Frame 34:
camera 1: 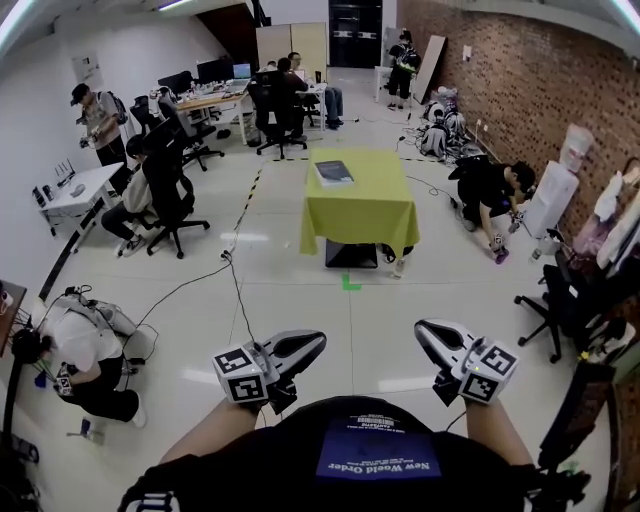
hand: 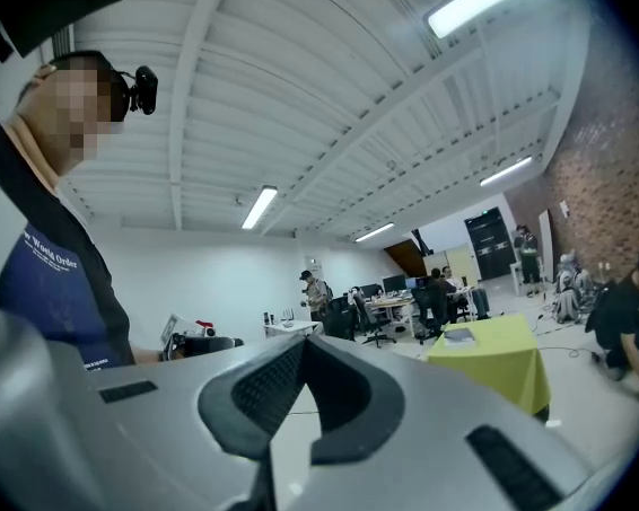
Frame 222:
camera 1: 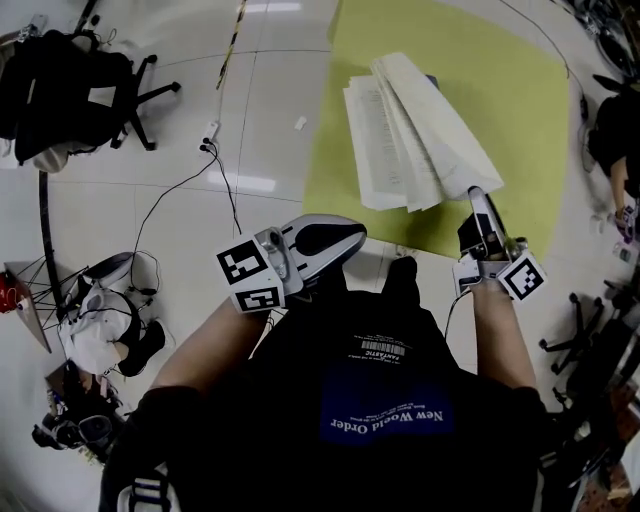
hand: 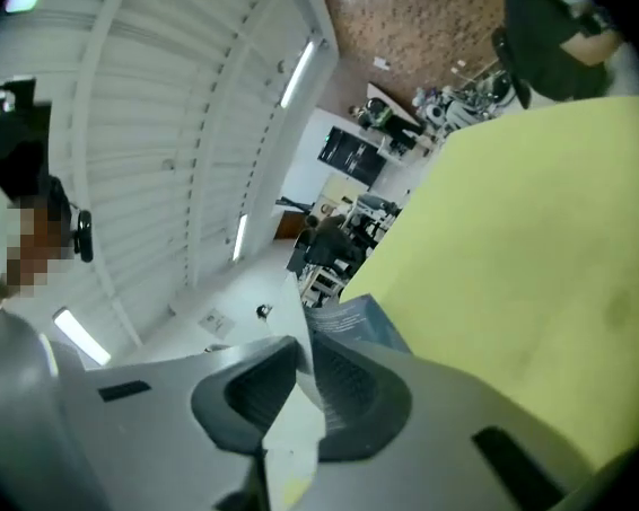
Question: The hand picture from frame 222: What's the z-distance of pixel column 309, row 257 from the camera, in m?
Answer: 2.02

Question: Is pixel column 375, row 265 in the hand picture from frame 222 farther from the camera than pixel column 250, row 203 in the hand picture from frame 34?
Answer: no

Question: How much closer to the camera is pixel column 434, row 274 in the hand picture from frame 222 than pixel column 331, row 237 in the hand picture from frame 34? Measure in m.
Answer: 4.75

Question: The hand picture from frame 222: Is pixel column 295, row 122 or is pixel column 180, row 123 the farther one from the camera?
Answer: pixel column 295, row 122

